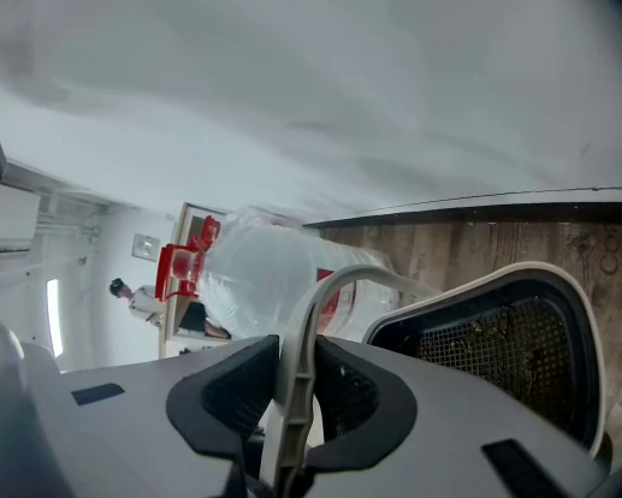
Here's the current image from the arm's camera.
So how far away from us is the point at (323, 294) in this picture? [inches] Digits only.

4.3

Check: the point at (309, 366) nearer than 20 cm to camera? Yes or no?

yes

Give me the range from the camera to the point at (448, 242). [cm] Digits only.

35.0

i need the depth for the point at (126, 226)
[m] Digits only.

2.420

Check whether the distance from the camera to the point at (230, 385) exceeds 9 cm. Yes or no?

no

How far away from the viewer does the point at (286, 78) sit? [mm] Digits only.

130

